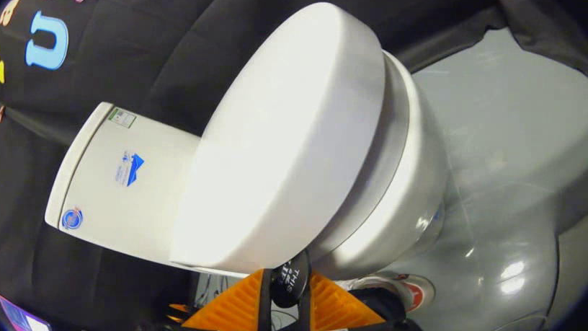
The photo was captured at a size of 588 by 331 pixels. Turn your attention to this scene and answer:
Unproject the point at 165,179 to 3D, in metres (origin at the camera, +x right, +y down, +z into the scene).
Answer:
(-0.271, 0.031, 0.447)

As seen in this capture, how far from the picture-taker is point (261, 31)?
19.77 inches

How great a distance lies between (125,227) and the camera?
14.09 inches

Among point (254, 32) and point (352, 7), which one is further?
point (254, 32)

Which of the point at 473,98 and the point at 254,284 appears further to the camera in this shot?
the point at 473,98

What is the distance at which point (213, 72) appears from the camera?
0.616 m

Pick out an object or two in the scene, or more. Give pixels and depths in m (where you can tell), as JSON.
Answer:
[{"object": "rounded bowl", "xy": [401, 222]}, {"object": "toilet lid", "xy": [284, 142]}, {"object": "lit screen", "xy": [29, 329]}, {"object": "seat", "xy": [393, 156]}, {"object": "glossy grey floor", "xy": [508, 142]}, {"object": "white tank", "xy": [119, 178], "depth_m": 0.387}]

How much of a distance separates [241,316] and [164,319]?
55.62 inches

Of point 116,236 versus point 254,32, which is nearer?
point 116,236

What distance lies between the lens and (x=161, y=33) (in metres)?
0.482

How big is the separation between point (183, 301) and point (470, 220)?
1.413 meters

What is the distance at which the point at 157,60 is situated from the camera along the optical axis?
563 mm

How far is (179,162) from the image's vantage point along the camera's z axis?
0.476 metres

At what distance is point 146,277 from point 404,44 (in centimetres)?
157.3

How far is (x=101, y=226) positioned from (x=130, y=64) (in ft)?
1.925

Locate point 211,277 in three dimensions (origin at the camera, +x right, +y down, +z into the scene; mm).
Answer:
(-407, 642, 1002)

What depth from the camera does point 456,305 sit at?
22.4 cm

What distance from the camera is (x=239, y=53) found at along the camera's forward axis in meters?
0.560
